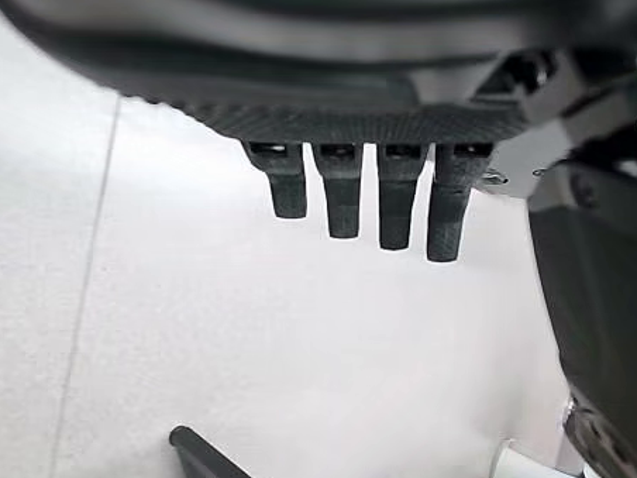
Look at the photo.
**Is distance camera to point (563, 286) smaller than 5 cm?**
No

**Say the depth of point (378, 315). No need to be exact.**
About 101 cm

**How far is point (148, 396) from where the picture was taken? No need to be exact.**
About 64 cm

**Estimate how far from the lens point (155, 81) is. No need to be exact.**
About 7 cm

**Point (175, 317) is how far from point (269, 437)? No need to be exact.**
About 34 cm

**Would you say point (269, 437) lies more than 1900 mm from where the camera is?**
No

